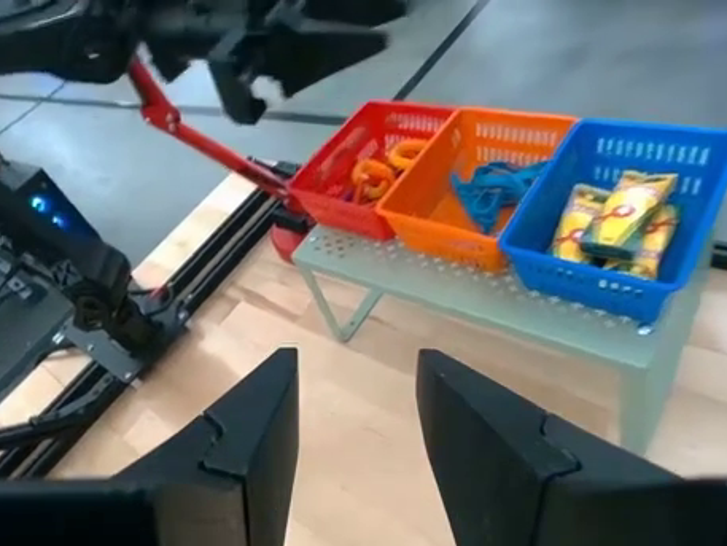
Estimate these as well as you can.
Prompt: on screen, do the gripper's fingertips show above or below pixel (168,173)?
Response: Below.

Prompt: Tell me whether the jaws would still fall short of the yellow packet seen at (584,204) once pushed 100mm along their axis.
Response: Yes.

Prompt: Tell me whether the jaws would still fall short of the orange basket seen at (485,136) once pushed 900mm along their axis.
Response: No.

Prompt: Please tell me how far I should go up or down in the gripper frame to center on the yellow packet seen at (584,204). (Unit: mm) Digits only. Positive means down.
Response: +27

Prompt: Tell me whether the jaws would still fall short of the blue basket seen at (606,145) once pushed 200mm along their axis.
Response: Yes.

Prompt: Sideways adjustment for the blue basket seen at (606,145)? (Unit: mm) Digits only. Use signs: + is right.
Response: +225

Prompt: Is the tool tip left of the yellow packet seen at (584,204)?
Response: Yes.

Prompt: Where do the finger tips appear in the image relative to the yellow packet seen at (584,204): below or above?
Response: Below.

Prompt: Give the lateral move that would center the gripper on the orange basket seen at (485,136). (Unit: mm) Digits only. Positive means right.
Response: +151

